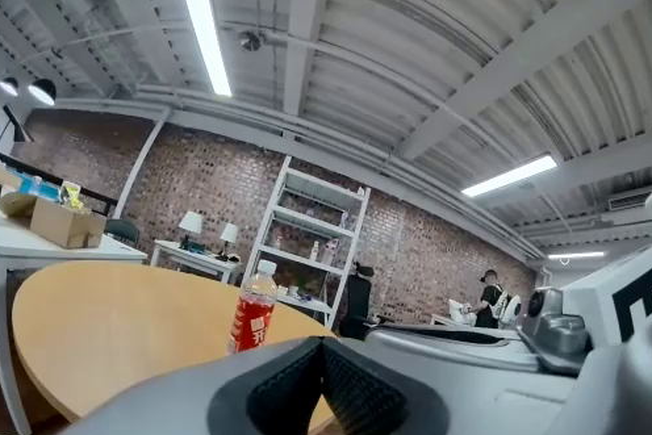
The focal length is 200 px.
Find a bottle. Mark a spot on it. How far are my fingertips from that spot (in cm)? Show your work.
Where the fingertips would meet: at (330, 331), depth ≈ 11.0 cm
Bottle: at (256, 300), depth ≈ 30.2 cm
Ahead = object depth − fingertip depth = 30.2 − 11.0 = 19.2 cm
Right of the fingertips ≈ -10.3 cm
Down from the fingertips ≈ 4.2 cm
Total distance = √(ahead² + right² + down²) = √(19.2² + (-10.3)² + 4.2²) = 22.2 cm
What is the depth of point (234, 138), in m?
2.539
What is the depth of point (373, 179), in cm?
285.1
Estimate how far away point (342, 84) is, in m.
1.900
